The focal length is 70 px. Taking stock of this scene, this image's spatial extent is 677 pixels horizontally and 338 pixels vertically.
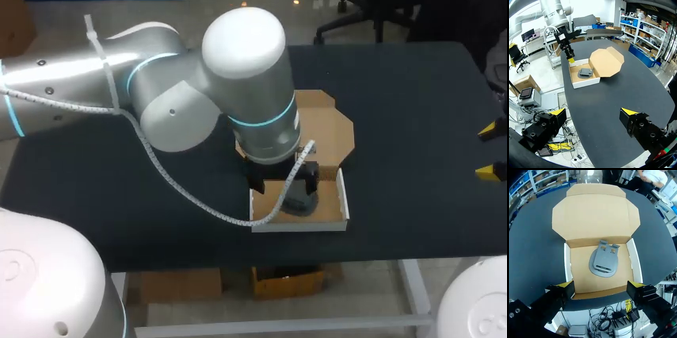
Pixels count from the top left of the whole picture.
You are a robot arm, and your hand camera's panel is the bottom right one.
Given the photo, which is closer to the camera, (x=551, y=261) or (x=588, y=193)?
(x=588, y=193)

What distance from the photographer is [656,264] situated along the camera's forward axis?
0.740 feet

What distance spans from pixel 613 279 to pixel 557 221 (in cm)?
23.5

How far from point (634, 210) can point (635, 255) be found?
0.509 ft

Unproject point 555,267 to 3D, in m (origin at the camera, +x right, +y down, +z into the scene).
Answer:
(-0.116, 0.041, 0.207)

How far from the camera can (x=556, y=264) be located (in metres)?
0.210

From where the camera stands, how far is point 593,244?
22.5 centimetres

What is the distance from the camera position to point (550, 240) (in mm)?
230

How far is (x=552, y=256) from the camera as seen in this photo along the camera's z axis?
21.6cm

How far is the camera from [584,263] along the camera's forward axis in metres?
0.216

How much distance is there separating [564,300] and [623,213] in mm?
250

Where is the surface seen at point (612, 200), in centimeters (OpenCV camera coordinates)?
(5.5, -16.8, 17.8)

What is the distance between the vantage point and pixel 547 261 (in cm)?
21.0

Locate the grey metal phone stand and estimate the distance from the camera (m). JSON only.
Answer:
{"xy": [604, 261], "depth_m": 0.203}

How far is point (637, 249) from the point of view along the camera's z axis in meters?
0.237

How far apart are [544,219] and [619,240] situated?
33.3cm

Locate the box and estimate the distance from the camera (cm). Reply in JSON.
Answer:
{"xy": [579, 274], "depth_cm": 20.6}

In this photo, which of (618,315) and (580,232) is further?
(618,315)

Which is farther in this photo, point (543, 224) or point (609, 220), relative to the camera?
point (543, 224)
